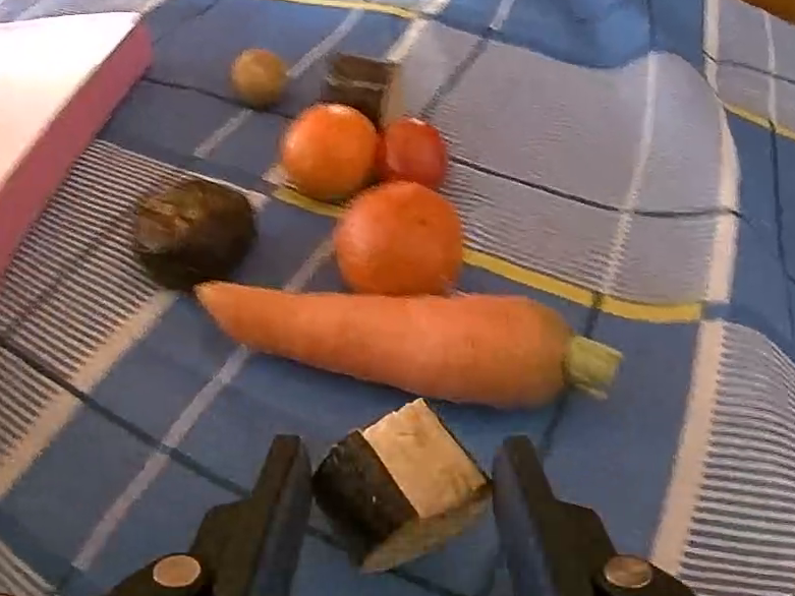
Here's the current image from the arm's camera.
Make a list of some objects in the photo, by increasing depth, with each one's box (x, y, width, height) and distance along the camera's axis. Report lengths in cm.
1. orange carrot: [195, 282, 425, 126], 15.8 cm
2. dark brown avocado: [134, 177, 121, 113], 19.3 cm
3. red tomato: [376, 118, 72, 71], 22.2 cm

